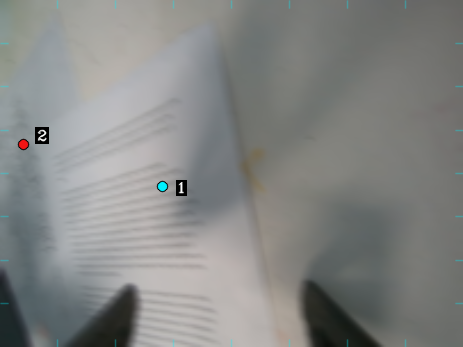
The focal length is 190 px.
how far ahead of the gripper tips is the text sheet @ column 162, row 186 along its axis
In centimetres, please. Ignoring sideways offset, the text sheet @ column 162, row 186 is ahead of the fingertips along the gripper's pointing direction by 5.3cm.
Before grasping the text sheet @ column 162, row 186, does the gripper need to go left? yes
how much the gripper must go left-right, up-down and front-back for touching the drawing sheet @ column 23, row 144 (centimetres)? In the end effector's own frame, reaching the drawing sheet @ column 23, row 144 takes a move of 20.8cm to the left, 2.6cm up and 14.7cm forward.
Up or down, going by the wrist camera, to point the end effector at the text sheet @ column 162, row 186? The gripper, to aim squarely at the text sheet @ column 162, row 186, must move in the image up.
